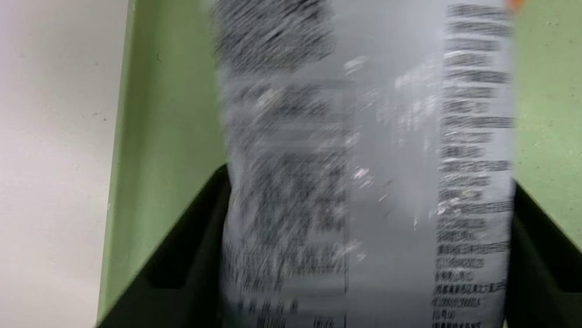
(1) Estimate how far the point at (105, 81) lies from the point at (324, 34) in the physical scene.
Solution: around 11.0 cm
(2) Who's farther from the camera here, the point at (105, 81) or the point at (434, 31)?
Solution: the point at (105, 81)
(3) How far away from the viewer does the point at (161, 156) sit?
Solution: around 14.6 cm
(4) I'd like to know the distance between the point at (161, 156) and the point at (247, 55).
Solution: around 8.5 cm
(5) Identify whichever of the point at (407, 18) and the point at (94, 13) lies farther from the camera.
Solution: the point at (94, 13)
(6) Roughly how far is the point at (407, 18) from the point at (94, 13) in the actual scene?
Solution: around 12.5 cm
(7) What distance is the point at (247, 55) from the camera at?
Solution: around 7.3 cm
